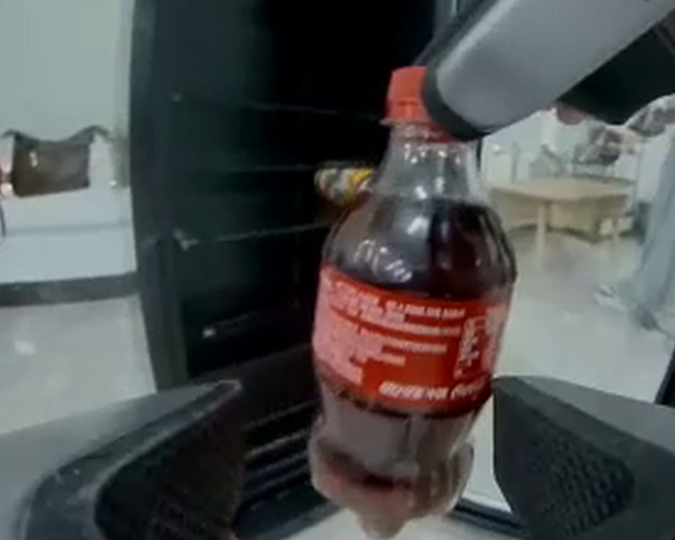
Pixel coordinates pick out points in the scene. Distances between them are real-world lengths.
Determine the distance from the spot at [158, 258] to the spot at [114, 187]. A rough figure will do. 46 inches
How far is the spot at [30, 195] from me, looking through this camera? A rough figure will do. 41 inches
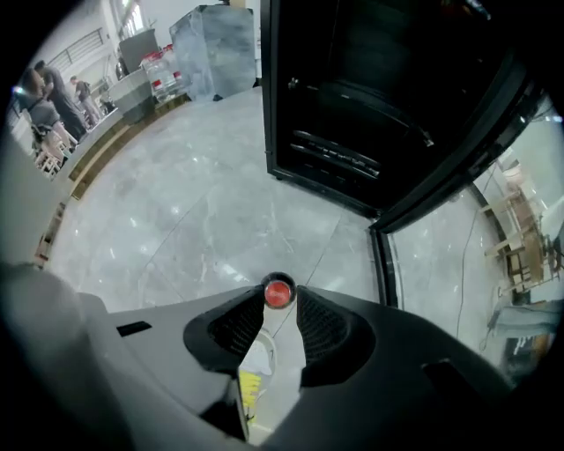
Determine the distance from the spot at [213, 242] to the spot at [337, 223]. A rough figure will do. 13 inches
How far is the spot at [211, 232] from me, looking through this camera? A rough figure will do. 14 inches
